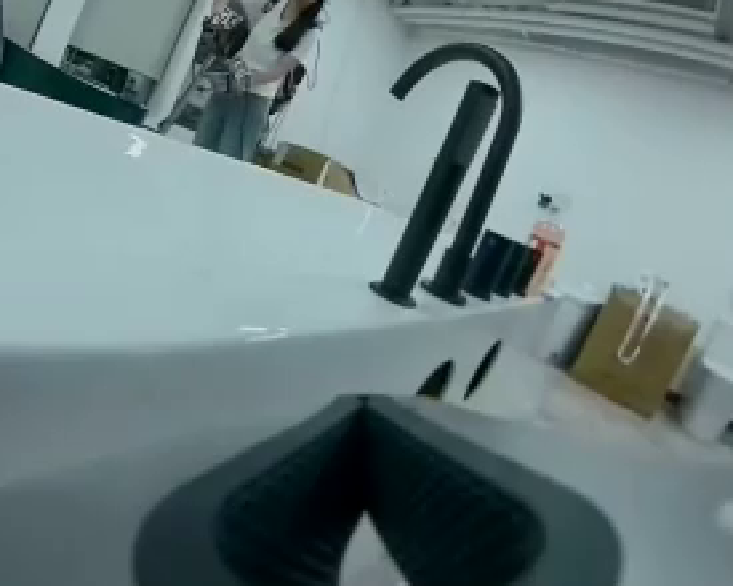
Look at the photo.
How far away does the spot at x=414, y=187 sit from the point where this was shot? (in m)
approx. 3.84 metres
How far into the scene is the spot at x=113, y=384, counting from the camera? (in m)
approx. 0.14 metres
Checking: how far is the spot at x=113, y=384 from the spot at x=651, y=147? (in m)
approx. 3.62 metres
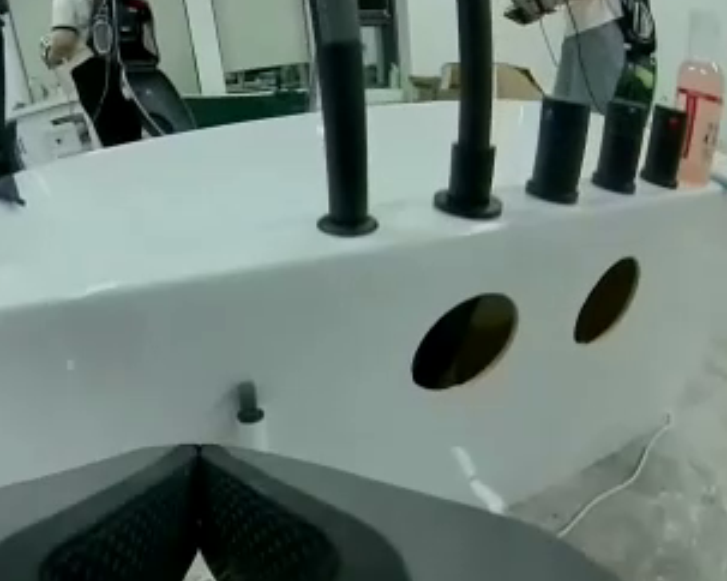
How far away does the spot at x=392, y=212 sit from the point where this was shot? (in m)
approx. 0.29 metres
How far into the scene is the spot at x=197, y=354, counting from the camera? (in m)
approx. 0.22 metres
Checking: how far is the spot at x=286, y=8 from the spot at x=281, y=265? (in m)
approx. 3.24 metres
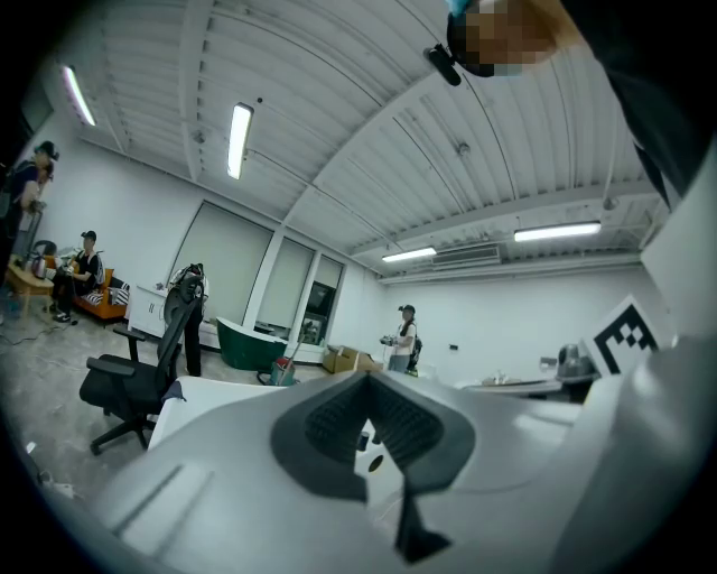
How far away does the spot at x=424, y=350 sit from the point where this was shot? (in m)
approx. 3.40 metres
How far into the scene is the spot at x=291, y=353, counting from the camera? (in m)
approx. 3.21 metres
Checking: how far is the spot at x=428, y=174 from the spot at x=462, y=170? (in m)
approx. 0.38 metres
